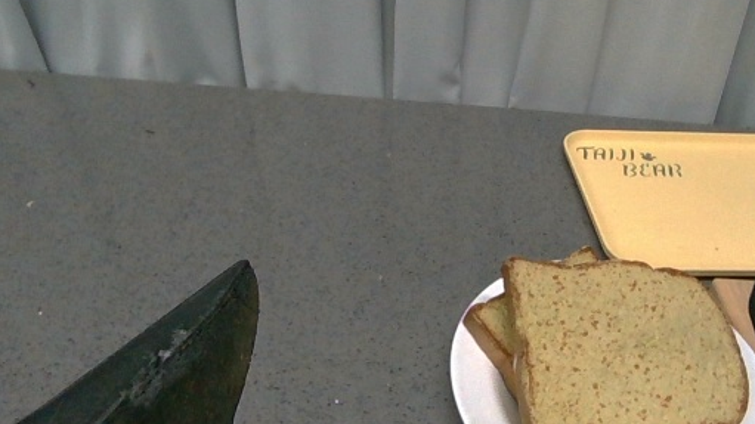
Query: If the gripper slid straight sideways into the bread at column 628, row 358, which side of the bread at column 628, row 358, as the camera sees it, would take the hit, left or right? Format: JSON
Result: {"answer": "left"}
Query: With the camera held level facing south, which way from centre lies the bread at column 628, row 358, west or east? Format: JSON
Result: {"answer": "west"}
